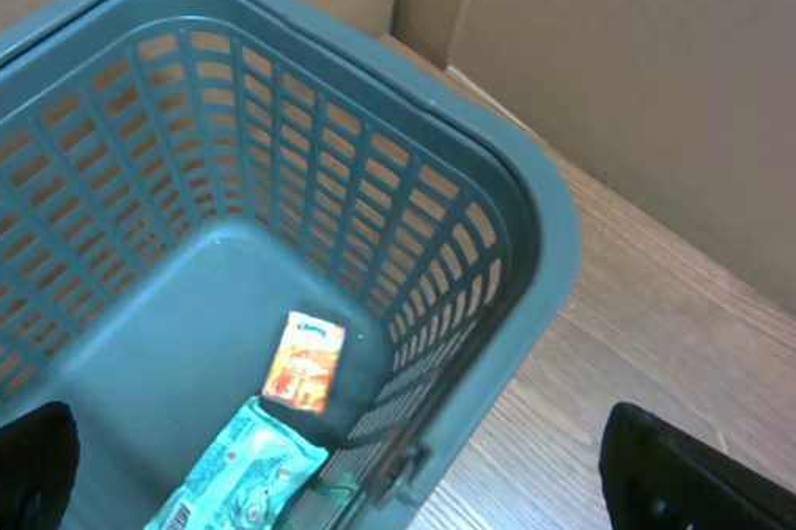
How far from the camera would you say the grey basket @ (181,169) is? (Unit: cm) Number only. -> 41.3
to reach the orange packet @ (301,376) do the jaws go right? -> no
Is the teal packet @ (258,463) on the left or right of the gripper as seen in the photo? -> left
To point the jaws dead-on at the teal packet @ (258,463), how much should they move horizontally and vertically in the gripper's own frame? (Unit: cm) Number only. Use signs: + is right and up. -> -5.5, -24.3
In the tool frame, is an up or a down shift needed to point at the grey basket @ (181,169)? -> down
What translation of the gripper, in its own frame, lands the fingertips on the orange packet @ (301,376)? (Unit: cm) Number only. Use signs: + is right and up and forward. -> -2.5, -20.2, 25.8
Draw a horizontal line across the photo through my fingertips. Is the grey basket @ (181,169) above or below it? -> above
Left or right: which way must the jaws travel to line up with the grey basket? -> left
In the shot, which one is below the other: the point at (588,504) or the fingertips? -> the point at (588,504)
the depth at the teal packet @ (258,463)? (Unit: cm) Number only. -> 38.8
